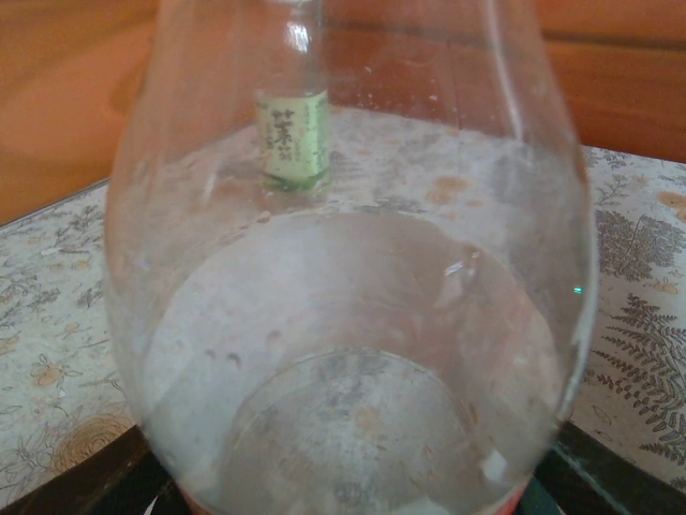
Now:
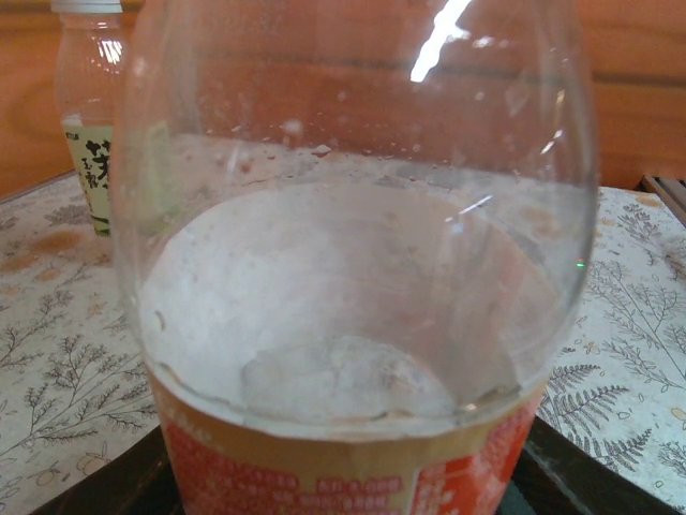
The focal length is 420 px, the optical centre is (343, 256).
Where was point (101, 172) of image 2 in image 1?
[278, 136]
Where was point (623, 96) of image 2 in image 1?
out of view
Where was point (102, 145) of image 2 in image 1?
[284, 113]
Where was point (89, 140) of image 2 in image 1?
[274, 108]
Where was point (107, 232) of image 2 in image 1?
[273, 187]
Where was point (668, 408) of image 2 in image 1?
out of view
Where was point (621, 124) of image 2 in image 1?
out of view
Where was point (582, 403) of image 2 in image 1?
out of view
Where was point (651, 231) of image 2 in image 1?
out of view
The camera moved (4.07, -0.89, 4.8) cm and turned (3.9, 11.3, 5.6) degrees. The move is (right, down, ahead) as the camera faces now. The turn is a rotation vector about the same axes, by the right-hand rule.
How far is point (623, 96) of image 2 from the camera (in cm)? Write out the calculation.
Match in image 1: out of view, so can't triangulate
Depth ≈ 53.3 cm
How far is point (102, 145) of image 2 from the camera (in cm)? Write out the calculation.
Match in image 1: (284, 113)
Lens distortion: small
Corrected for the turn = (284, 113) rotated by (-3.9, -11.3, -5.6) degrees = (185, 148)
Disparity in x = 185 − 102 = 83 px
Pixels from centre = 185 − 343 = -158 px
Depth = (focal length × move right − pixels from centre × move ahead) / disparity = (420 × 4.07 − (-158) × 4.8) / 83 = (1709.4 − (-758.4)) / 83 = 2467.8 / 83 = 29.7 cm
